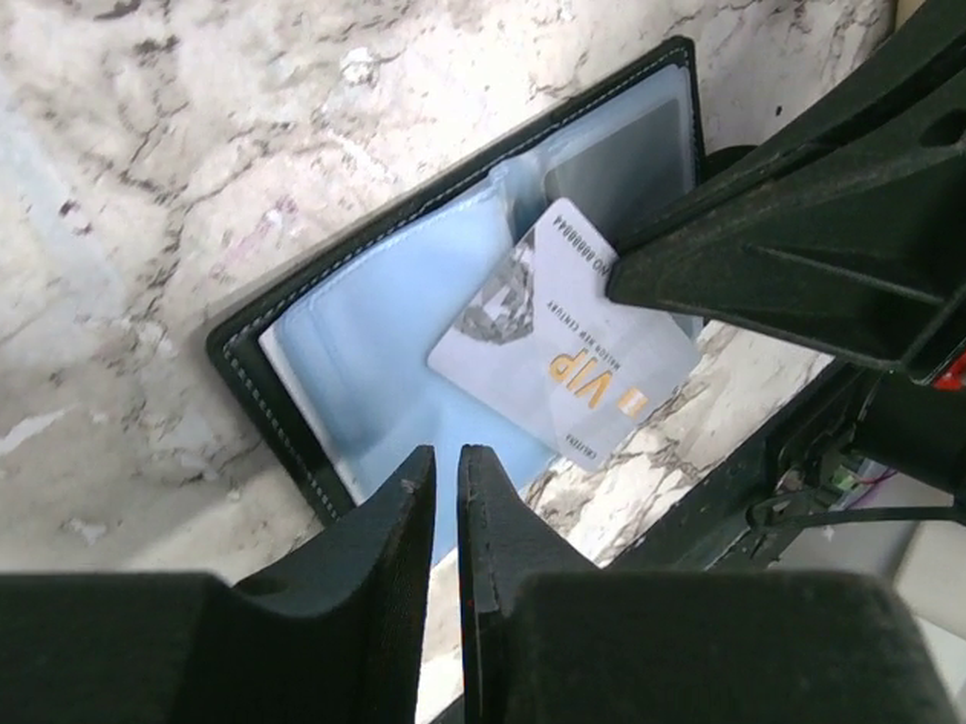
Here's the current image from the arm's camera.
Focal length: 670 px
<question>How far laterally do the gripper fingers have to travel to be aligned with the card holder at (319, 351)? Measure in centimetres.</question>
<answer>left by 2.8cm</answer>
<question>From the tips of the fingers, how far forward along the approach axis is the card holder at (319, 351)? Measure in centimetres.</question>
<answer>1.7cm</answer>
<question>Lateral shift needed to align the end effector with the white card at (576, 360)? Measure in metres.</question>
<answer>right by 0.036m</answer>
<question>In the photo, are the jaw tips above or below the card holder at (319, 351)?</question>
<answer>below</answer>
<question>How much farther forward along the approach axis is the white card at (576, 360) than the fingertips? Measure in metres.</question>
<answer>0.046m</answer>
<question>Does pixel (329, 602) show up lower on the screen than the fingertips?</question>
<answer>yes</answer>
